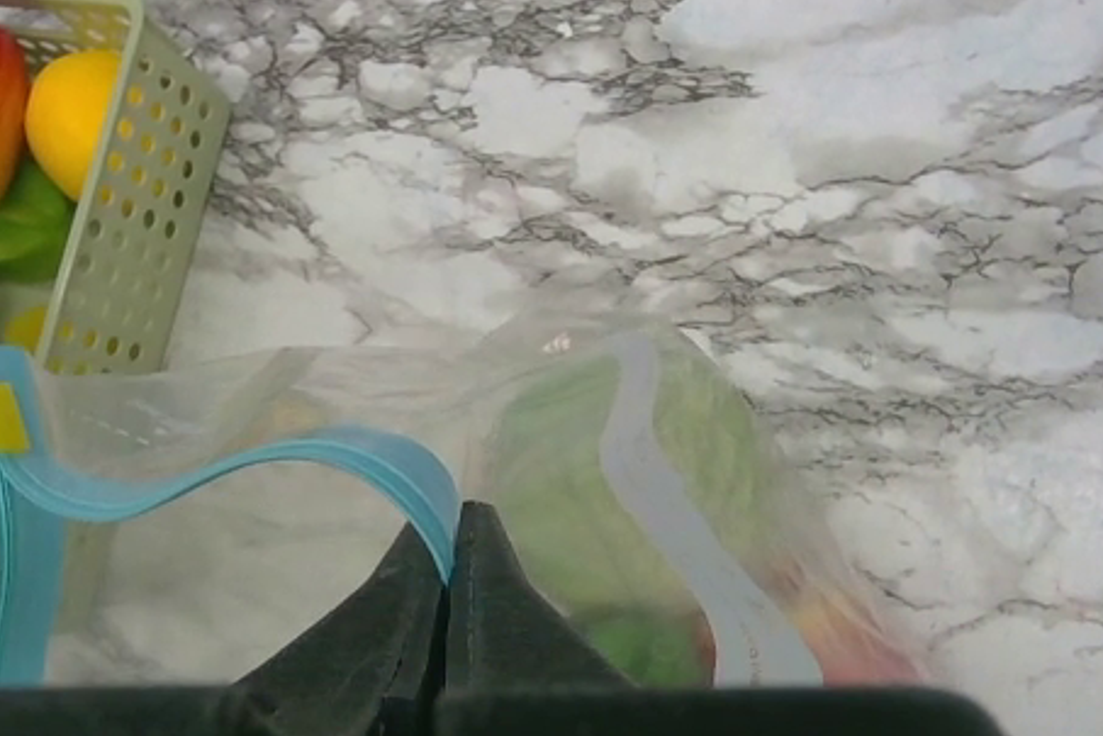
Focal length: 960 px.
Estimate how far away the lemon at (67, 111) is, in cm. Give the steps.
True span ≈ 5.8 cm
Endpoints: (52, 178), (81, 52)
Apparent span = √((81 − 52)² + (178 − 52)²) = 129 px
Distance = focal length × true span / apparent span = 960 × 5.8 / 129 = 43.2 cm
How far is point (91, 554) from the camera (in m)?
0.458
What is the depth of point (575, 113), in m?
0.414
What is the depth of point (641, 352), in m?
0.384
